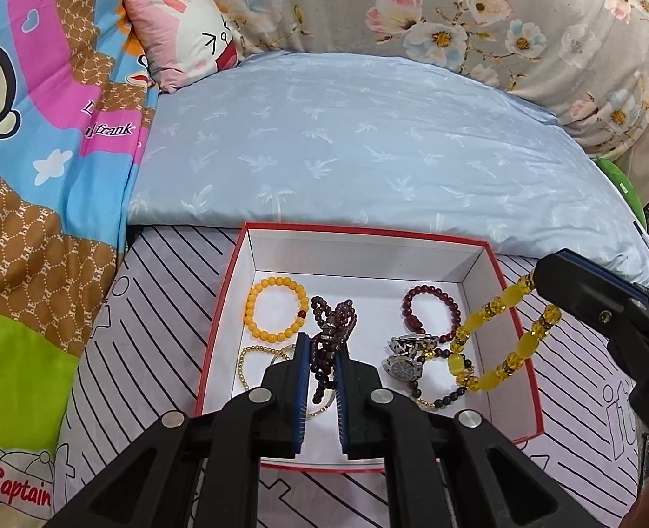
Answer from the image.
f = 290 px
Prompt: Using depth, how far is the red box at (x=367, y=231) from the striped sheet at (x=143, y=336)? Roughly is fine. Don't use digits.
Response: two hundred twenty-five millimetres

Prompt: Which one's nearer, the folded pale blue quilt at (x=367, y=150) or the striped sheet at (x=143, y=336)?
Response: the striped sheet

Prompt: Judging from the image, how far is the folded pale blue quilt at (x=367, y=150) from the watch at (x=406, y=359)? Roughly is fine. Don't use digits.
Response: two hundred ninety-two millimetres

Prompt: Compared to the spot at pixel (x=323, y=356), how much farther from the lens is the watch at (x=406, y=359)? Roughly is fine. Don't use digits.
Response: ninety-six millimetres

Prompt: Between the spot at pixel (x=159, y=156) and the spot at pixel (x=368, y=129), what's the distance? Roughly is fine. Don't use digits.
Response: three hundred thirty millimetres

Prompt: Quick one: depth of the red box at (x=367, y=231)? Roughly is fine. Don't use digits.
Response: two hundred forty-one millimetres

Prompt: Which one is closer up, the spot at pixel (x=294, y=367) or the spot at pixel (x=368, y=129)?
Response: the spot at pixel (x=294, y=367)

